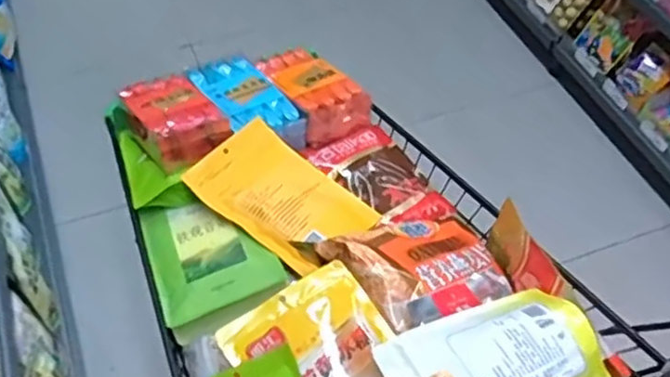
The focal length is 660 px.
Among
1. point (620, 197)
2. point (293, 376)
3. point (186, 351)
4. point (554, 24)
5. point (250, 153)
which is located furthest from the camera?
point (554, 24)

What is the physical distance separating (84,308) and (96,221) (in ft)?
0.814

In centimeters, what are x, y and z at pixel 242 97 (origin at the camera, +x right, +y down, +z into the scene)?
(-13.4, -12.9, 95.9)

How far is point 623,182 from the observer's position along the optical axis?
1895 mm

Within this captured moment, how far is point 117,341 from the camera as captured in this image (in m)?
1.767

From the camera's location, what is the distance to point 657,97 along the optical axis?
1.873 meters

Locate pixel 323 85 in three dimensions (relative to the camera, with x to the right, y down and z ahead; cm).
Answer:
(-1.7, -15.2, 99.6)

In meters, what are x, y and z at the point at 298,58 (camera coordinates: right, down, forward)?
(-0.057, -0.202, 1.053)

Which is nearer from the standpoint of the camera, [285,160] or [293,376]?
[293,376]

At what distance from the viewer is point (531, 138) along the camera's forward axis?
6.497 feet

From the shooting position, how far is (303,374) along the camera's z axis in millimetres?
630

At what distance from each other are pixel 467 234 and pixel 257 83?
379mm

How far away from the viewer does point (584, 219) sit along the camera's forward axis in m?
1.914

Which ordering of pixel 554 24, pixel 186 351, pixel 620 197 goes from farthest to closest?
pixel 554 24, pixel 620 197, pixel 186 351

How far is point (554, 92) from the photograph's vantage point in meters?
2.089

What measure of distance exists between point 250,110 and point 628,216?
132.8 cm

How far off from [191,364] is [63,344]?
79.2 centimetres

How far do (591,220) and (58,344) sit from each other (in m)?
1.440

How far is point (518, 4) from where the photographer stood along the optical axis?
2252 millimetres

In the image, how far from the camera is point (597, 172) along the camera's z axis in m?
1.924

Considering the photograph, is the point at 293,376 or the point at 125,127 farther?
the point at 125,127

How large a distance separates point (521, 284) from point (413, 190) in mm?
210

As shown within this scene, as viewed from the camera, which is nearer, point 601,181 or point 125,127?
point 125,127
